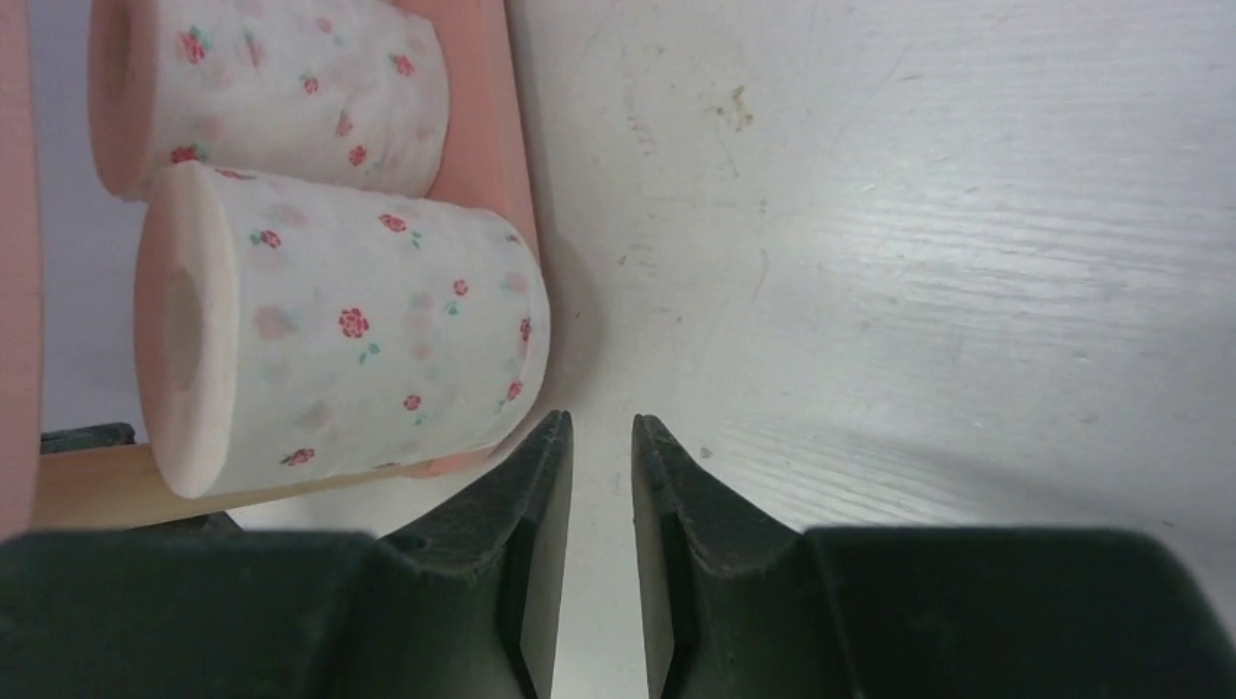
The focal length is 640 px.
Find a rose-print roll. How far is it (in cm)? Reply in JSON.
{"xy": [341, 306], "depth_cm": 18.9}
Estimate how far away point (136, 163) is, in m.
0.229
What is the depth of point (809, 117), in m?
0.212
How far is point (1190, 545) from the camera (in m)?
0.152
